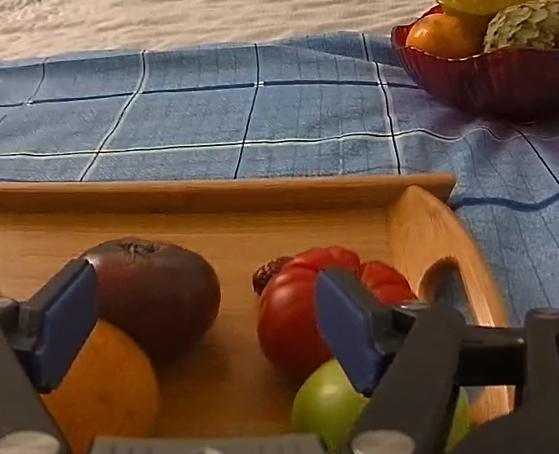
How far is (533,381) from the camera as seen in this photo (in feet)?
0.242

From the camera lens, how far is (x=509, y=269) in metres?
0.308

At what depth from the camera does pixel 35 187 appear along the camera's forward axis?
366 millimetres

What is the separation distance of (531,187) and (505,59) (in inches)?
3.94

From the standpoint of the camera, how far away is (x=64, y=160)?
0.440 metres

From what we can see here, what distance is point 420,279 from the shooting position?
0.952 feet

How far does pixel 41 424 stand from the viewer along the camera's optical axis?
0.063 m

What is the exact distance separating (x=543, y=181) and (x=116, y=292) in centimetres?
27.5

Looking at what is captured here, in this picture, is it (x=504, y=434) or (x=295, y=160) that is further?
(x=295, y=160)

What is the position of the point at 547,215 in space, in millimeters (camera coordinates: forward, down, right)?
(336, -2, 159)

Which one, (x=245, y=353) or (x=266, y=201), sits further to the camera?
(x=266, y=201)

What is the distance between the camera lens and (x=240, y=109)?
1.601 feet

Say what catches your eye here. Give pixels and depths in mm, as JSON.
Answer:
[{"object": "dark tomato", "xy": [163, 293], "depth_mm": 246}]

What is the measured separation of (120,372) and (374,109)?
0.341 meters

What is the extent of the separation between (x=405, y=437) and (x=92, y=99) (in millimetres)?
523

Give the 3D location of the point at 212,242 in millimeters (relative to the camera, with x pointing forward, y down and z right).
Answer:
(341, 9, -37)

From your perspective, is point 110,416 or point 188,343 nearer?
point 110,416

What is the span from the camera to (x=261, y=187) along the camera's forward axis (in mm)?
357
